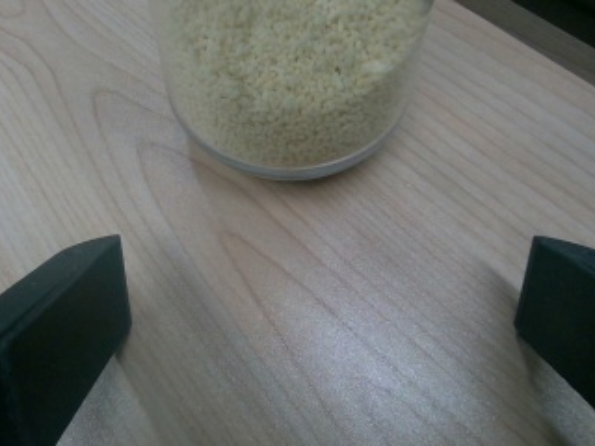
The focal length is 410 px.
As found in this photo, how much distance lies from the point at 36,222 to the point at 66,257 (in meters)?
0.054

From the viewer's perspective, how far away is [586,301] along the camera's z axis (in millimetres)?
72

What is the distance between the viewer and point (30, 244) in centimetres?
11.2

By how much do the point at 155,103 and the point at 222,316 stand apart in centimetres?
7.8

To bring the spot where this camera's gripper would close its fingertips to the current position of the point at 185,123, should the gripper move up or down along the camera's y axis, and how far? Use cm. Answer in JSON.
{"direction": "up", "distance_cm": 3.4}

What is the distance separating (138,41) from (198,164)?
0.207ft

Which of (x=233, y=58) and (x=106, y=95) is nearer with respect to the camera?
(x=233, y=58)

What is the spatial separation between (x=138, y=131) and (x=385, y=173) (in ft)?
0.266

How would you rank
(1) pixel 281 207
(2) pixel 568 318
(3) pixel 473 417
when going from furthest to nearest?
1. (1) pixel 281 207
2. (3) pixel 473 417
3. (2) pixel 568 318

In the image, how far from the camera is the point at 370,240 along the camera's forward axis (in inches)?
4.59

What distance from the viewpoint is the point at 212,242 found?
0.114 m

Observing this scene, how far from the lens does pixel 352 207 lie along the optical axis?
0.397ft

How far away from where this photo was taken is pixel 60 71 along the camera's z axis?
142mm

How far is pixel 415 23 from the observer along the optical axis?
96mm

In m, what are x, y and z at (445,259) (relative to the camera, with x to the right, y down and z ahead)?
(0.041, 0.010, 0.115)

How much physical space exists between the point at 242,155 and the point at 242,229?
22 millimetres

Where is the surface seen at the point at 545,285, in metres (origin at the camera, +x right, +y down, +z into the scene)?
(0.050, 0.012, 0.082)

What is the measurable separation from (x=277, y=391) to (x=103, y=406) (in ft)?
0.137

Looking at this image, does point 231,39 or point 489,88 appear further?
point 489,88

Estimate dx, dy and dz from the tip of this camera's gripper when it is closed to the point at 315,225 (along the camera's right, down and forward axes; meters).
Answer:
(0.000, -0.006, 0.005)

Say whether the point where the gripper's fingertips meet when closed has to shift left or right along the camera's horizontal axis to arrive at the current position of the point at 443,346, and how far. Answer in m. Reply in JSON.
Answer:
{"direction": "right", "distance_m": 0.032}

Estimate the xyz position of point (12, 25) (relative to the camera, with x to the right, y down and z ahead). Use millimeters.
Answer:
(-111, -77, 153)

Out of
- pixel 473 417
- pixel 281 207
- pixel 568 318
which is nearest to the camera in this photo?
pixel 568 318

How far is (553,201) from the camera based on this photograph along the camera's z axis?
4.90 inches

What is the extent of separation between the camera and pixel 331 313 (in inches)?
4.20

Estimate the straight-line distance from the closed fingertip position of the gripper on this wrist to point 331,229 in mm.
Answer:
8

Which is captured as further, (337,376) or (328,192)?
(328,192)
